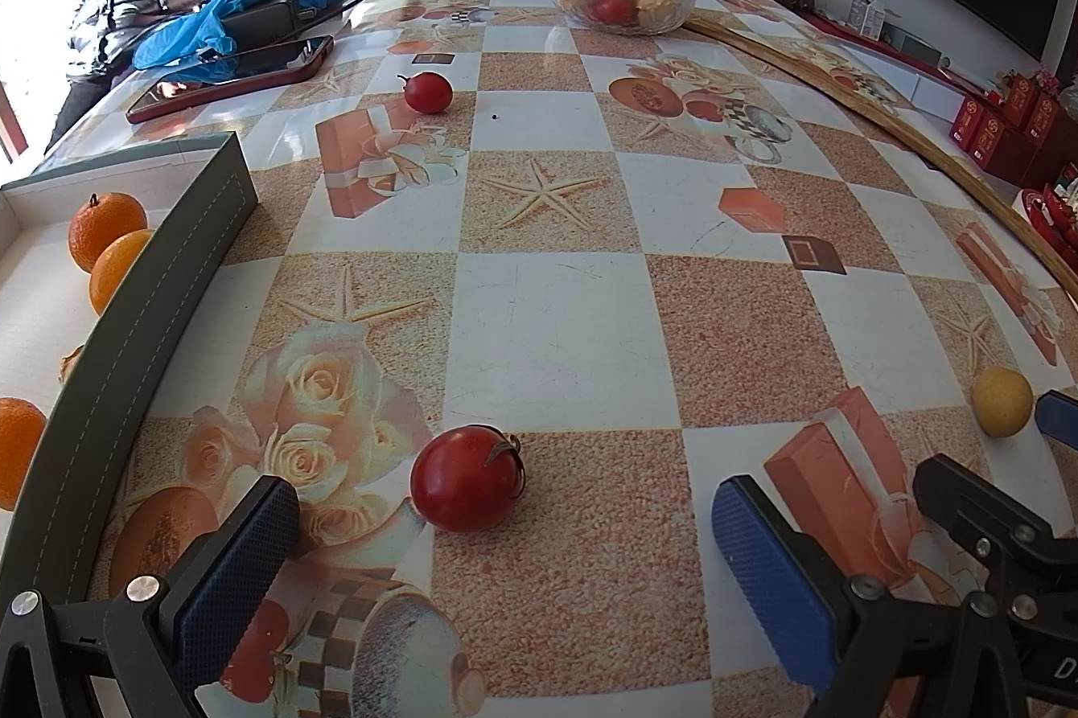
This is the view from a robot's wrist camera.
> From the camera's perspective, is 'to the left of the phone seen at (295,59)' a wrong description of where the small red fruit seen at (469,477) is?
Yes.
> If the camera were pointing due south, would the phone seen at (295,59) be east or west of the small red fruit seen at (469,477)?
East.
